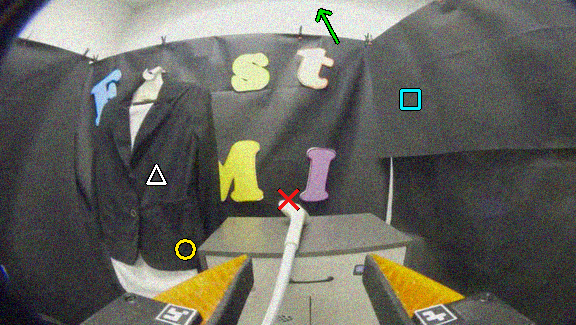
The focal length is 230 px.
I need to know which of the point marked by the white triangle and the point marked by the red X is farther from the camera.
The point marked by the red X.

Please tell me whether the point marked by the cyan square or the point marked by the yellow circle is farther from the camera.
The point marked by the cyan square.

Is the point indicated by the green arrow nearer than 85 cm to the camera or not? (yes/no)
No.

